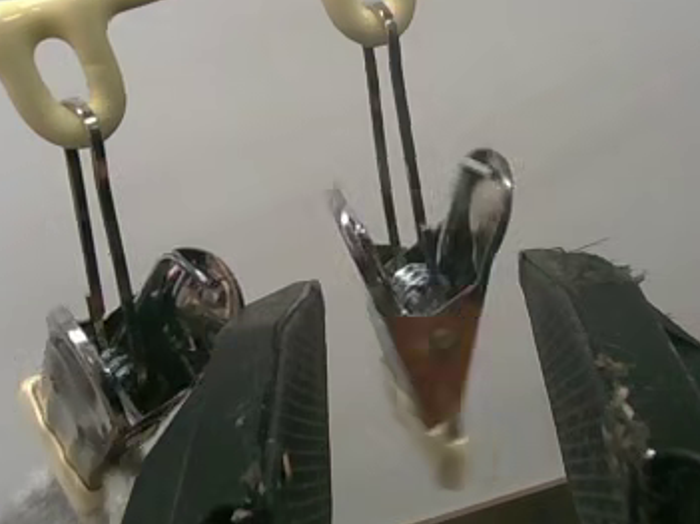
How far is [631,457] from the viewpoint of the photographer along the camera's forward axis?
67mm

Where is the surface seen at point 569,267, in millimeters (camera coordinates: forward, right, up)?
(96, 27, -1)

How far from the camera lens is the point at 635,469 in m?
0.07

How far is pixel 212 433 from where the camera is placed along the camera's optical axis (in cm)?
7.6

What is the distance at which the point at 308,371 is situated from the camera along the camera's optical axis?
9.6 cm

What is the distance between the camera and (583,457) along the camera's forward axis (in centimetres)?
7.7

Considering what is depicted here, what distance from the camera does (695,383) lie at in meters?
0.07

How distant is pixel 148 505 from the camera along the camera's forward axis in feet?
0.23

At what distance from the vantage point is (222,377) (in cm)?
8.3

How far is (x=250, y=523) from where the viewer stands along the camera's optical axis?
68mm
